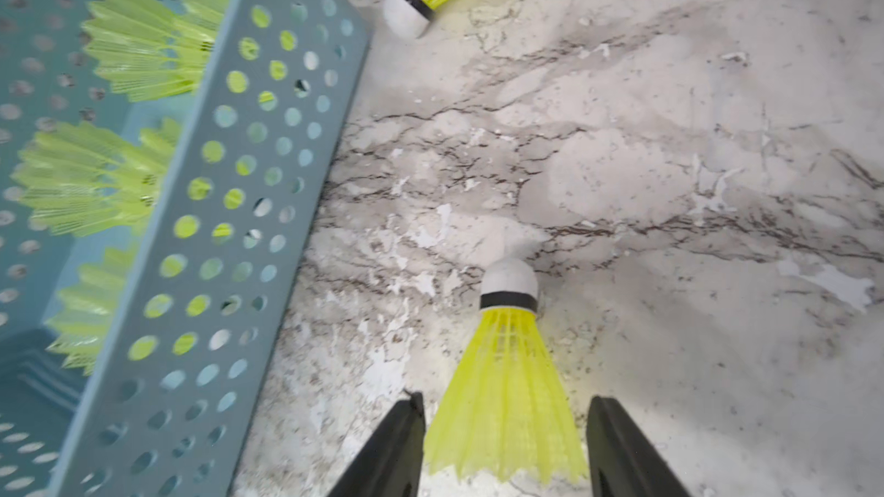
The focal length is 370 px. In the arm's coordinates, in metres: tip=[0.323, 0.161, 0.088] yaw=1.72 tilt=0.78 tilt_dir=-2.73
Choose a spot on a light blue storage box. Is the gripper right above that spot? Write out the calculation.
Light blue storage box: pixel (102, 459)
Spot straight below the gripper: (519, 403)
Error right in the image ≈ -0.146 m
Error up in the image ≈ -0.020 m
Image right, in the arm's axes = (cos(yaw), sin(yaw)) = (cos(1.72), sin(1.72)) = (-0.149, 0.989)
Image up, in the arm's axes = (-sin(yaw), cos(yaw)) = (-0.989, -0.149)
Move = error right × image right + error up × image up = -0.146 × (-0.149, 0.989) + (-0.020) × (-0.989, -0.149) = (0.042, -0.141) m
New position = tip + move = (0.323, 0.161) + (0.042, -0.141) = (0.365, 0.020) m
Length of the move = √(0.042² + (-0.141)²) = 0.147 m
Lined up (within 0.02 m)? 0.147 ≥ 0.02, so no
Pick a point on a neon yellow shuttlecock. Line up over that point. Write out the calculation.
Neon yellow shuttlecock: pixel (91, 180)
Spot straight below the gripper: (519, 403)
Error right in the image ≈ -0.246 m
Error up in the image ≈ 0.097 m
Image right, in the arm's axes = (cos(yaw), sin(yaw)) = (cos(1.72), sin(1.72)) = (-0.149, 0.989)
Image up, in the arm's axes = (-sin(yaw), cos(yaw)) = (-0.989, -0.149)
Move = error right × image right + error up × image up = -0.246 × (-0.149, 0.989) + 0.097 × (-0.989, -0.149) = (-0.059, -0.258) m
New position = tip + move = (0.323, 0.161) + (-0.059, -0.258) = (0.264, -0.097) m
Length of the move = √((-0.059)² + (-0.258)²) = 0.265 m
Lined up before the move (within 0.02 m)? 0.265 ≥ 0.02, so no
